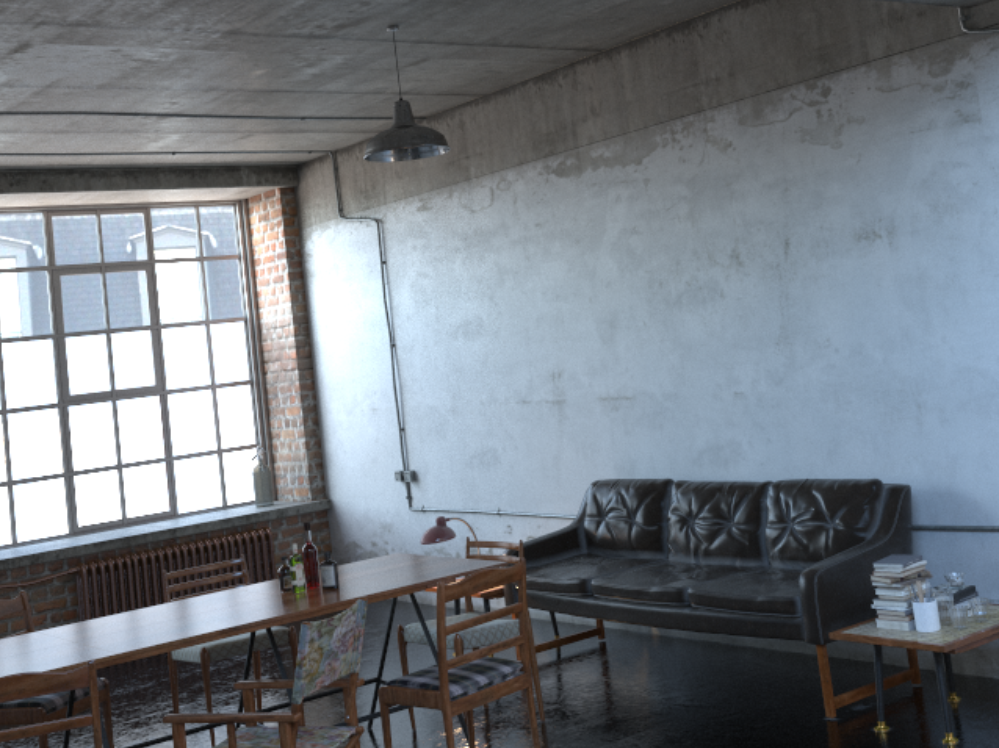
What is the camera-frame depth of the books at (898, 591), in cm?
664.8
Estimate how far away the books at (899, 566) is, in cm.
665.5
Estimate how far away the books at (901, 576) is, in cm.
664.2
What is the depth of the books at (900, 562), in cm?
666.2
